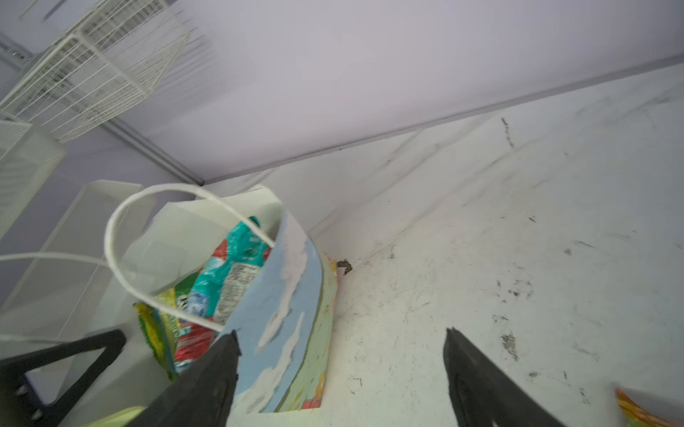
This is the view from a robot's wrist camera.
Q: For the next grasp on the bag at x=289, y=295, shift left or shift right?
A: left
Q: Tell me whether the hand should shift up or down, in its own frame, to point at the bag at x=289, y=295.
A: down
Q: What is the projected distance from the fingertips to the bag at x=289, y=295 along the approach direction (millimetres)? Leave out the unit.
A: 109
